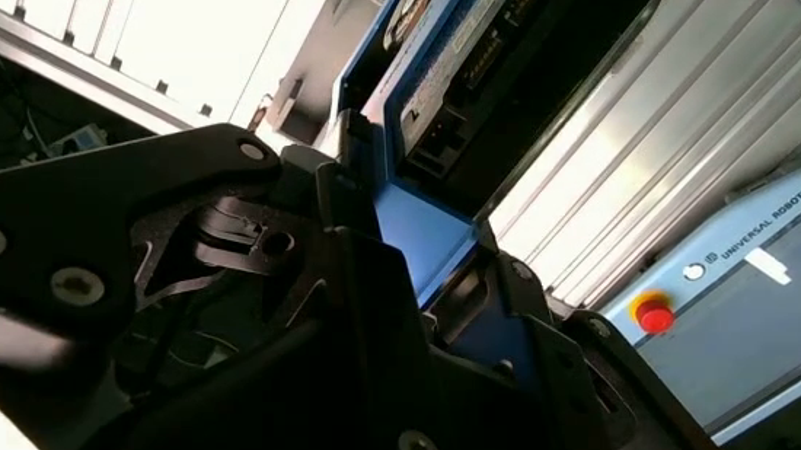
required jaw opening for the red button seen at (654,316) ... 3 cm
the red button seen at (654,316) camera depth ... 49 cm
